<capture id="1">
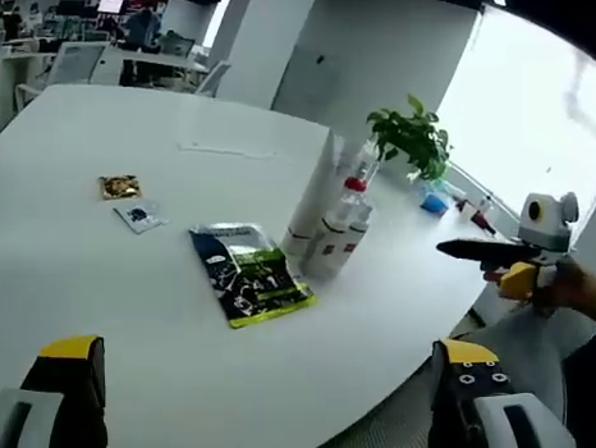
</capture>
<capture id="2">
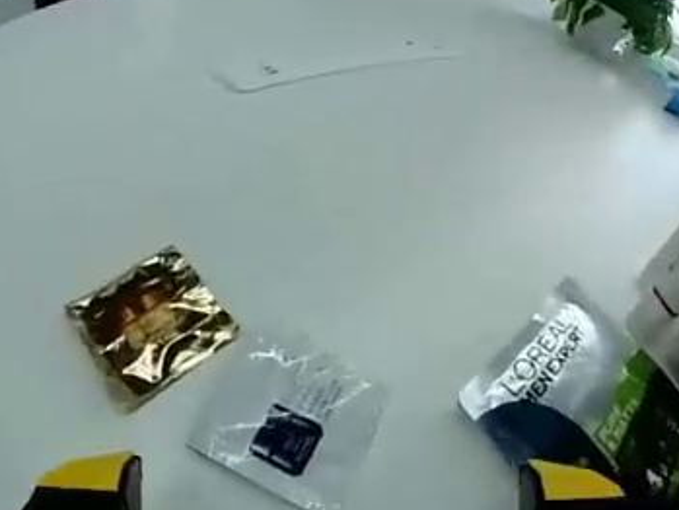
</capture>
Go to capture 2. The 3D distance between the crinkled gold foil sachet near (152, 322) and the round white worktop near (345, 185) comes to 13.6 cm.
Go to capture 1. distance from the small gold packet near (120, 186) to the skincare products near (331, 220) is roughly 31.4 cm
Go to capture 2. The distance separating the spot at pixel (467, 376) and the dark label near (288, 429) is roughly 8.2 cm.
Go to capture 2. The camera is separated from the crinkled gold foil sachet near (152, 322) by 16.6 cm.
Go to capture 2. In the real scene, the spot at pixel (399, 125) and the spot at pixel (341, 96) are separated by 5.8 cm, point to point.
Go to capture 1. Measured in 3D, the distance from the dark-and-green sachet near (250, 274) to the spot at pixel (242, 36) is 305.0 cm.
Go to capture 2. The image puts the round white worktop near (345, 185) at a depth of 24.5 cm.
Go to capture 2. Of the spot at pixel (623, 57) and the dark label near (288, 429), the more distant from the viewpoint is the spot at pixel (623, 57).
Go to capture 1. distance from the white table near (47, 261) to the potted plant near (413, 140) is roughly 114.0 cm
